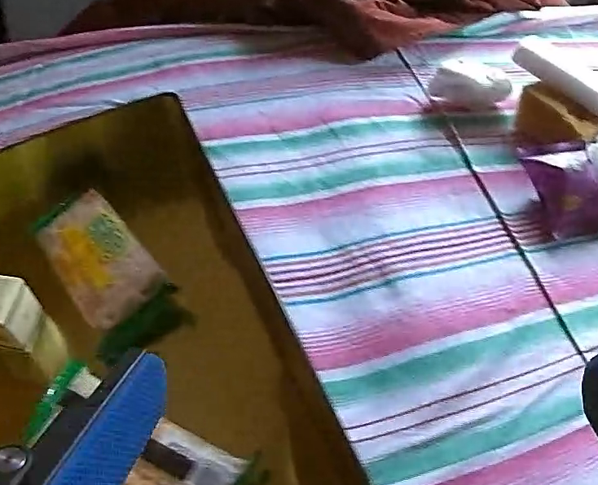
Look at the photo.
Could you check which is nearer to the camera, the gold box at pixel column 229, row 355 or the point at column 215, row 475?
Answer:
The point at column 215, row 475, it seems.
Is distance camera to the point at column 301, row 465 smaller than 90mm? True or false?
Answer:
False.
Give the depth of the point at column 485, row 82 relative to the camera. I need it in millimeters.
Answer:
Somewhere near 341mm.
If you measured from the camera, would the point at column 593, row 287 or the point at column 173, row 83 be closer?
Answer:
The point at column 593, row 287 is closer to the camera.
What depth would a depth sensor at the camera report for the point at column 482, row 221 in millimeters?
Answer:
Its depth is about 292mm.
